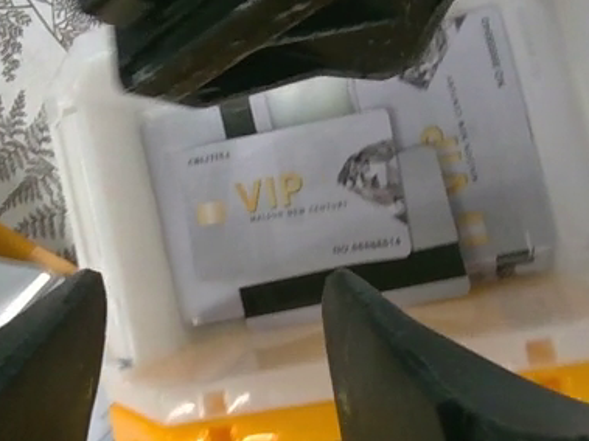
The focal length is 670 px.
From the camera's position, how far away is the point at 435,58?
256 mm

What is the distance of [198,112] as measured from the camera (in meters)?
0.272

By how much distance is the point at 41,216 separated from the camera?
0.929ft

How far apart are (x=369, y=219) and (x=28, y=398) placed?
0.622 feet

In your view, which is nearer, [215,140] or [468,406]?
[468,406]

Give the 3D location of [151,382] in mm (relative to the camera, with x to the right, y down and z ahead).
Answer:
(-47, 54, 220)

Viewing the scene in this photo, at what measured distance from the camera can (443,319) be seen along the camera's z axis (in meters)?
0.220

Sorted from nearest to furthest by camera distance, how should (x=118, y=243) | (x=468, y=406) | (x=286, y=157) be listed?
(x=468, y=406) → (x=118, y=243) → (x=286, y=157)

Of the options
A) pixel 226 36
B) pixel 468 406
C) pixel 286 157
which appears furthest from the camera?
pixel 286 157

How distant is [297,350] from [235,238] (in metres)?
0.063

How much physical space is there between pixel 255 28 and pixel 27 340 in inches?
2.24

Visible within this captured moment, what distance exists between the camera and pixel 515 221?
25.4cm

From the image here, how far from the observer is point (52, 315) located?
0.105 m

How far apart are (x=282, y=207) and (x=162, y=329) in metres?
0.067

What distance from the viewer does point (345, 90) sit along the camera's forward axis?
26.4cm

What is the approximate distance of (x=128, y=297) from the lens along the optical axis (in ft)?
0.790

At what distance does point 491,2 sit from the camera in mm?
255

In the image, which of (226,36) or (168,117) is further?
(168,117)

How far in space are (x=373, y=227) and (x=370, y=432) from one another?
16.2 cm

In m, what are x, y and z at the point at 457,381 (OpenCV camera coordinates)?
(0.019, 0.019, 0.084)

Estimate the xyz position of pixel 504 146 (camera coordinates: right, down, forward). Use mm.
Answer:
(75, -27, 254)

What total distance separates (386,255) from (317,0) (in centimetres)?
17.7

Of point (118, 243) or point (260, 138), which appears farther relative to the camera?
point (260, 138)
